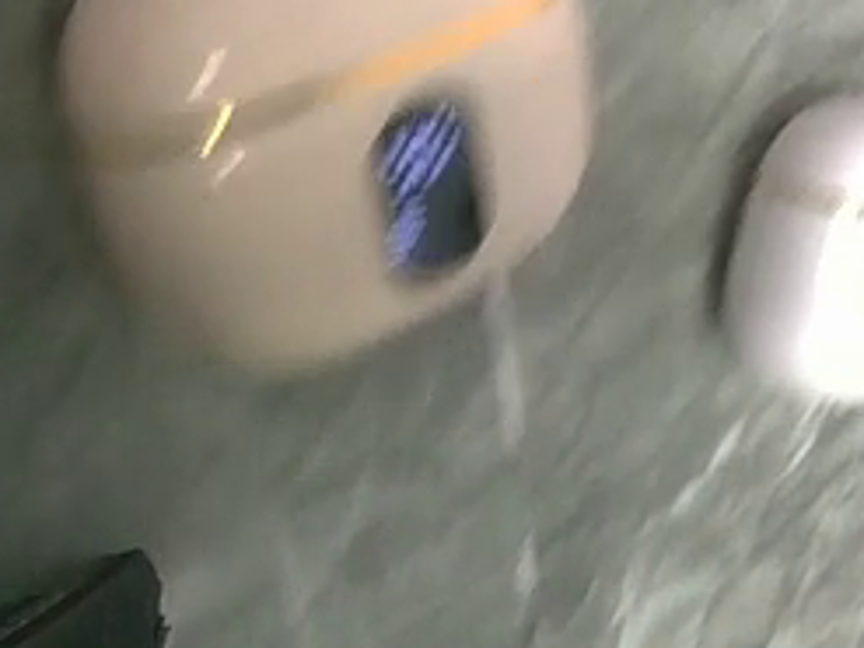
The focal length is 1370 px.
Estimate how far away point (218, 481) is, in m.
0.156
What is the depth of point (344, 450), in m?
0.166
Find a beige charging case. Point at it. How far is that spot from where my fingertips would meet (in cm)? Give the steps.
Where the fingertips would meet: at (535, 592), depth ≈ 14.9 cm
Beige charging case: at (327, 68), depth ≈ 12.0 cm
Forward = object depth - fingertip depth = 12.0 - 14.9 = -2.9 cm
Right of the fingertips ≈ -1.7 cm
Down from the fingertips ≈ -4.9 cm
Distance = sqrt(forward^2 + right^2 + down^2) = sqrt((-2.9)^2 + (-1.7)^2 + (-4.9)^2) = 5.9 cm
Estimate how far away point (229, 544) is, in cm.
16.0
